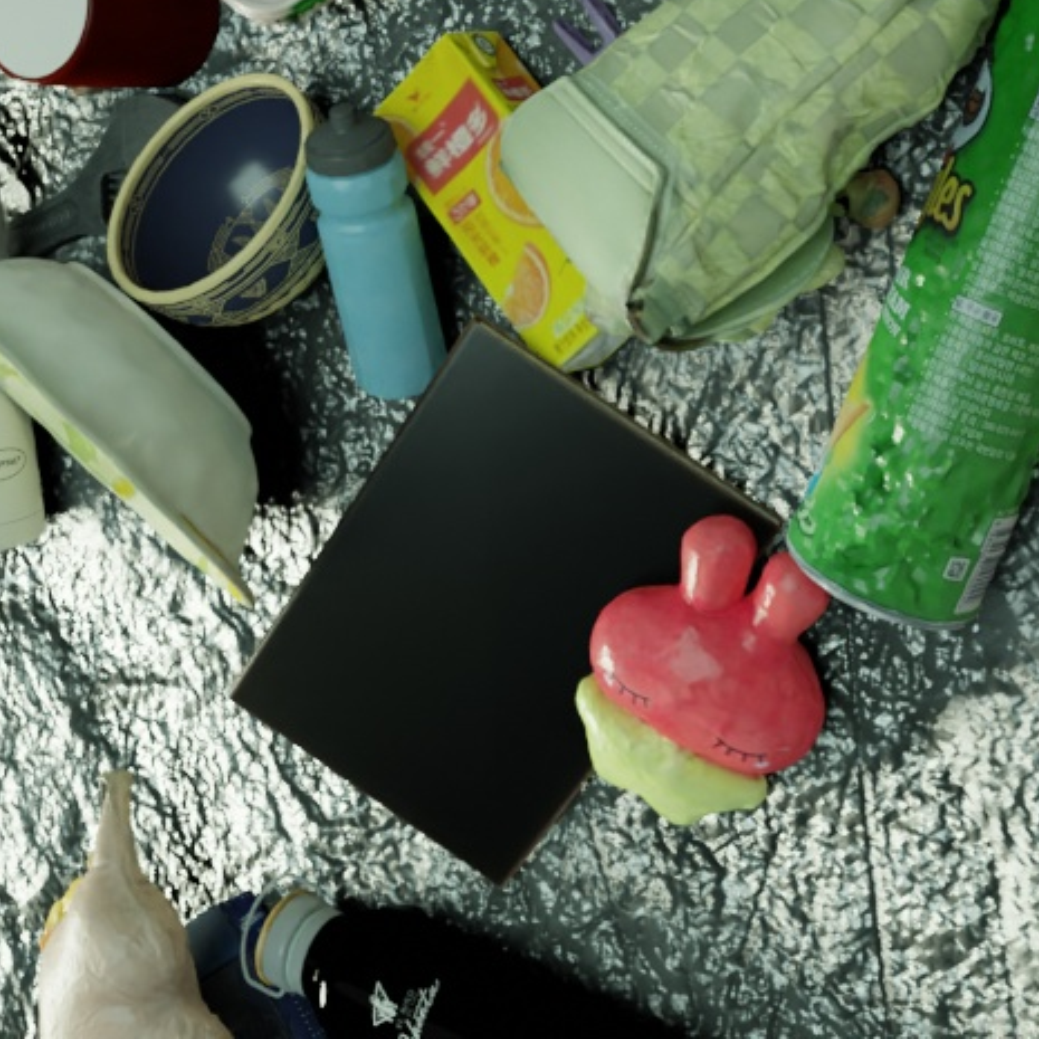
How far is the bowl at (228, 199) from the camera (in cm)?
88.1
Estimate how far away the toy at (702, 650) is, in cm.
77.0
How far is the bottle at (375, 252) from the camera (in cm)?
83.0
